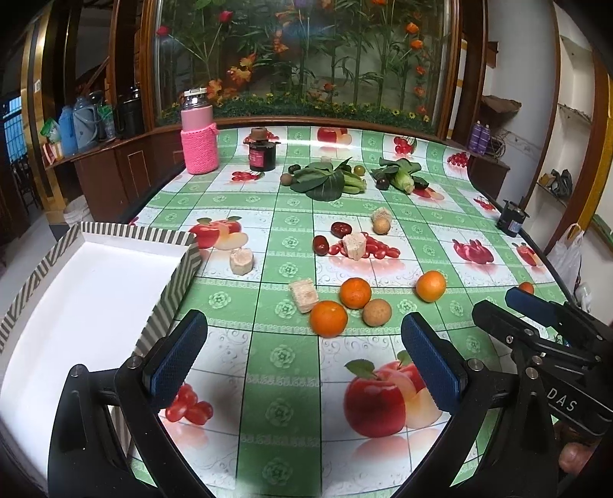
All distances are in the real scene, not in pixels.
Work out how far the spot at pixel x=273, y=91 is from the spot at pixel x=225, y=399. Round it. about 1.38 m
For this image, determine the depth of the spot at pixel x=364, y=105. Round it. about 1.16 m
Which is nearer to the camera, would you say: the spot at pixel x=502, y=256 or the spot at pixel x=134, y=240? the spot at pixel x=134, y=240
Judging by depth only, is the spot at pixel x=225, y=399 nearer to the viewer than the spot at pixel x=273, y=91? yes
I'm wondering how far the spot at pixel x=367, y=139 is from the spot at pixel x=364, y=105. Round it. about 0.84 m
